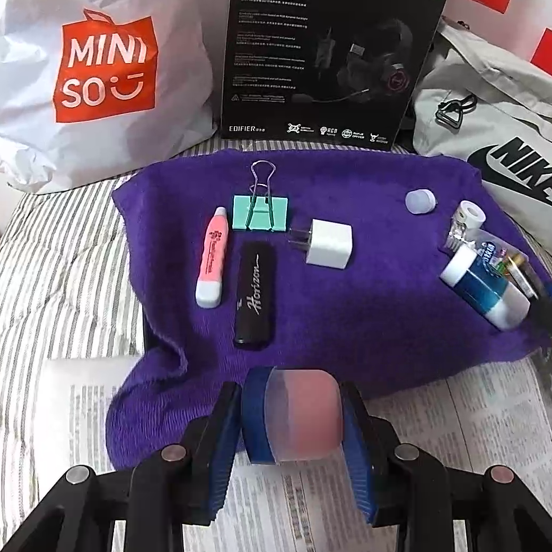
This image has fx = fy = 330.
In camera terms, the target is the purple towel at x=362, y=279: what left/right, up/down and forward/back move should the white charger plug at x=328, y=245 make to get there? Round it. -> Right: 1 inch, down: 1 inch, forward: 1 inch.
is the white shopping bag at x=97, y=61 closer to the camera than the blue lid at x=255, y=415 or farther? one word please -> Farther.
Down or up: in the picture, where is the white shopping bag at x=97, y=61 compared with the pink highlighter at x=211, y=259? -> Up.
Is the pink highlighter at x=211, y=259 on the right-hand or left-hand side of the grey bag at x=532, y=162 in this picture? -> Left.
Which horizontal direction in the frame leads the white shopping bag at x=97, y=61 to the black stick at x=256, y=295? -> Right.
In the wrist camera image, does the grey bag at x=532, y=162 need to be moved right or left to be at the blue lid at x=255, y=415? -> Left.
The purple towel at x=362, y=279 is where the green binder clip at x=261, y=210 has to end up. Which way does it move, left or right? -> Right.
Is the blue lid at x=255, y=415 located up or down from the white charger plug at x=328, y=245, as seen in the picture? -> Down.
